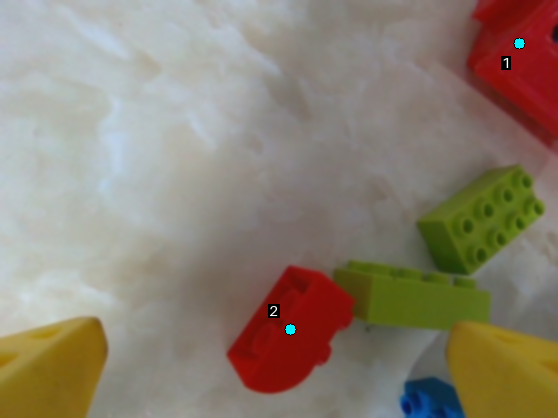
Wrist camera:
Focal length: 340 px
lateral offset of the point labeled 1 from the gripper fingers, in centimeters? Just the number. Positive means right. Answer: 11.1
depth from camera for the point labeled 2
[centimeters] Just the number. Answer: 12.5
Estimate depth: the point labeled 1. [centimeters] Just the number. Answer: 15.6
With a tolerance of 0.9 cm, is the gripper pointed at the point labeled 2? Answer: No
